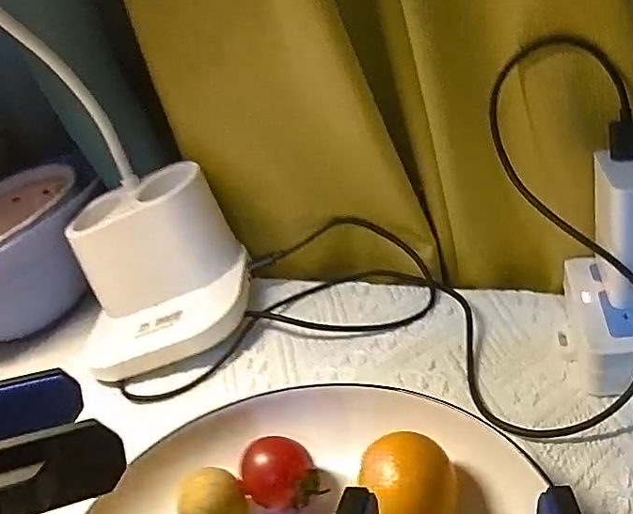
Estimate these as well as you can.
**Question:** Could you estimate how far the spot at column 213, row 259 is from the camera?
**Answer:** It's roughly 0.332 m from the lens.

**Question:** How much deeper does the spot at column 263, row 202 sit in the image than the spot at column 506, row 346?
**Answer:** Approximately 0.080 m.

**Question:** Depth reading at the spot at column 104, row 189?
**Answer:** I'd say 0.361 m.

